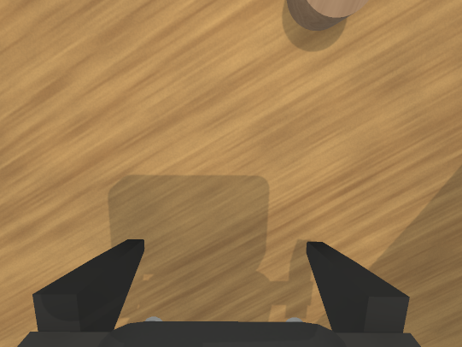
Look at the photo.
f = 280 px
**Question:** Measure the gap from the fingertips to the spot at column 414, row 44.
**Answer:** 0.122 m

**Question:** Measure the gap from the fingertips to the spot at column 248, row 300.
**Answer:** 0.046 m

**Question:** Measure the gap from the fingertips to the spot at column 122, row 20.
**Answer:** 0.107 m

